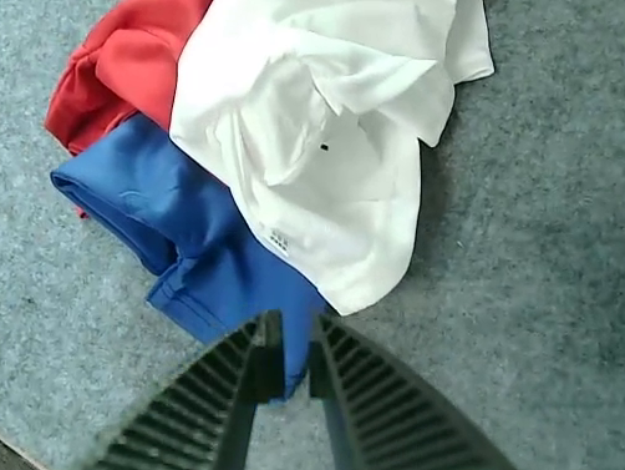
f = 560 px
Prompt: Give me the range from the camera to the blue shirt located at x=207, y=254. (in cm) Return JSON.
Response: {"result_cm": 30.9}

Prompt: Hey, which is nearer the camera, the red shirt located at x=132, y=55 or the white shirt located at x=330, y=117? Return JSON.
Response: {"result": "white shirt"}

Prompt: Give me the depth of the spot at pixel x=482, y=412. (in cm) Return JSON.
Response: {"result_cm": 27.5}

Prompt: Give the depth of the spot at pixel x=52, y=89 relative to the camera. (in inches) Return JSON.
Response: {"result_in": 14.8}

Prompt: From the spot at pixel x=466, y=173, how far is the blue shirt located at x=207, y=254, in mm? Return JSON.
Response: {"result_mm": 146}

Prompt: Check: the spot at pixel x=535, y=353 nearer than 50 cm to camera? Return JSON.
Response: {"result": true}

